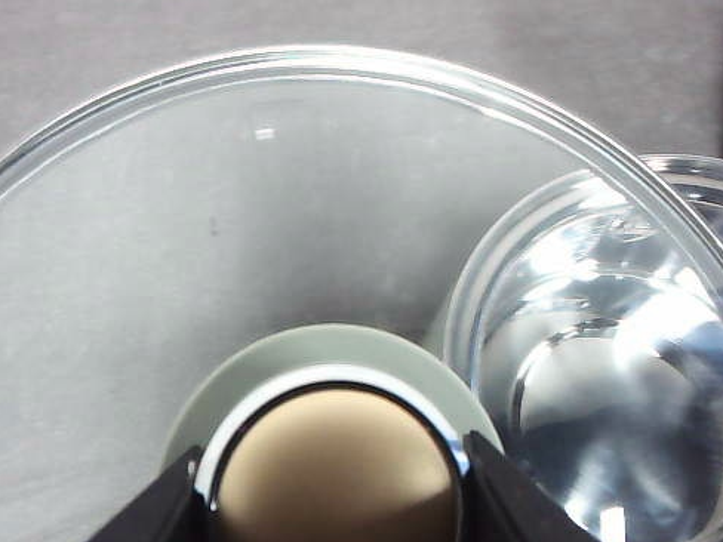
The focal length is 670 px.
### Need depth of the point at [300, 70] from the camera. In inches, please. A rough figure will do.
Roughly 7 in

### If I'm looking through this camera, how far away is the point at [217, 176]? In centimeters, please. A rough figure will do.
Roughly 50 cm

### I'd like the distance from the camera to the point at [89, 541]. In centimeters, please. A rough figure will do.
Roughly 9 cm

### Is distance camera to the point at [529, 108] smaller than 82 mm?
No

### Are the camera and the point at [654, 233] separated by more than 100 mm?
Yes

